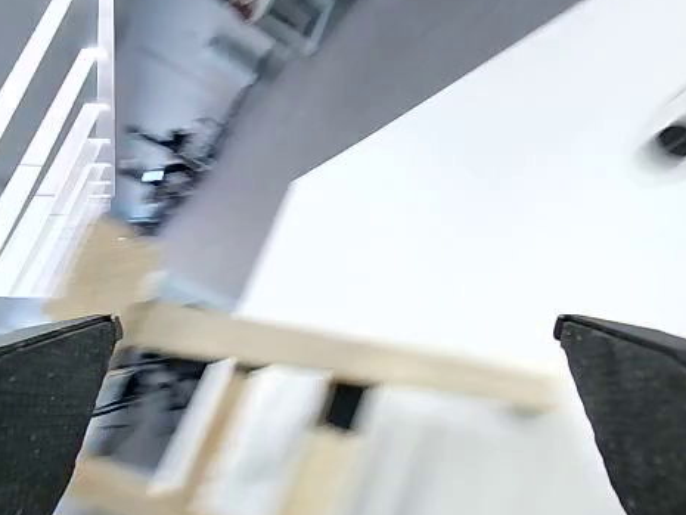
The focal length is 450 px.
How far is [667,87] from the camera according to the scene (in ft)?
0.873

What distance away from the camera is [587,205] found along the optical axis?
276mm

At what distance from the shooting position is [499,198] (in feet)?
1.133

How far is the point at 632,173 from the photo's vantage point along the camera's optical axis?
10.29 inches

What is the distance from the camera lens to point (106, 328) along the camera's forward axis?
9.3 cm

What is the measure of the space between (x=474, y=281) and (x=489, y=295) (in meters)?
0.022

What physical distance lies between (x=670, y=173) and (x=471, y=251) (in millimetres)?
132

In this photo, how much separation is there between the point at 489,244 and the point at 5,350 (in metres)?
0.310

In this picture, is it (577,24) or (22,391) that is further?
(577,24)

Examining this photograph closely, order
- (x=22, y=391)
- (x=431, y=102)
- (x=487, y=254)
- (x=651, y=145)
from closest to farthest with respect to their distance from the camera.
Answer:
(x=22, y=391) < (x=651, y=145) < (x=487, y=254) < (x=431, y=102)

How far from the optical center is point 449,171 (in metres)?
0.417

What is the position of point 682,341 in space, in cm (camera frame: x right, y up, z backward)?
(5.2, -1.3, -6.9)

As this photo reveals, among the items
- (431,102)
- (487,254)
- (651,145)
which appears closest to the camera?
(651,145)

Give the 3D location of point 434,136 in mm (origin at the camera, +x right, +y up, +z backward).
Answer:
(92, 121, -467)

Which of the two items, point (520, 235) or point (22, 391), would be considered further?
point (520, 235)

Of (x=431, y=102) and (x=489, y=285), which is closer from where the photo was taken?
(x=489, y=285)

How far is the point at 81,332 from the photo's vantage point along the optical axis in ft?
0.278

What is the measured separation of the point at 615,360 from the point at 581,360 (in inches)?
0.44

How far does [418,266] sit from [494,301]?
102 mm

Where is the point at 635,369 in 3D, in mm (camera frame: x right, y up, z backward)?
(48, -18, -72)

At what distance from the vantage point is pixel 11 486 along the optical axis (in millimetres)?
63

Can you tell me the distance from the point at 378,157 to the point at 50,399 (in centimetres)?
51.7

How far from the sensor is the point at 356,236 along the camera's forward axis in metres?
0.522
